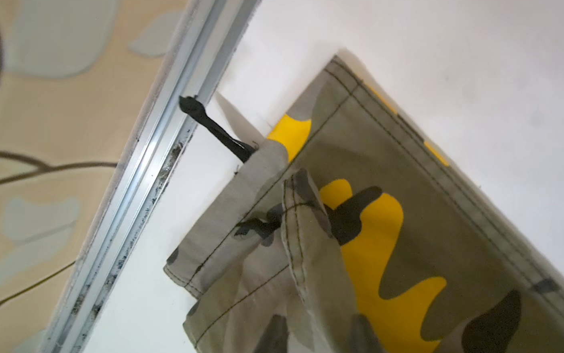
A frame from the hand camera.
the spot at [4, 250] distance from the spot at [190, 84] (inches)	7.4
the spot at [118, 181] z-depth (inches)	11.3
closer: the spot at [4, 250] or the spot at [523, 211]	spot at [523, 211]
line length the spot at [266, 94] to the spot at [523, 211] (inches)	6.2
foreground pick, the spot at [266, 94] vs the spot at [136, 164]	spot at [266, 94]
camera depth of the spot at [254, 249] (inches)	7.0
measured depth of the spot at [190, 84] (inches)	8.5
